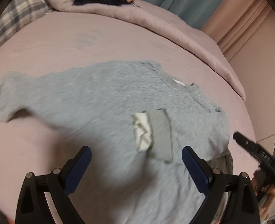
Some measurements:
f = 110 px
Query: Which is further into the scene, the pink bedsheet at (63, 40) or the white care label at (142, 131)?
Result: the pink bedsheet
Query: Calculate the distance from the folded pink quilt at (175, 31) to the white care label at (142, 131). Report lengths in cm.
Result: about 54.7 cm
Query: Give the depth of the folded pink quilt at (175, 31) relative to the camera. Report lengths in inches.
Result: about 17.7 in
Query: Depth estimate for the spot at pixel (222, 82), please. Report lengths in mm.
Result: about 558 mm
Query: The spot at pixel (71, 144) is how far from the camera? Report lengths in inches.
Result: about 5.3 in
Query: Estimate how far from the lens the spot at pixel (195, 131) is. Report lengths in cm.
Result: about 23.4 cm
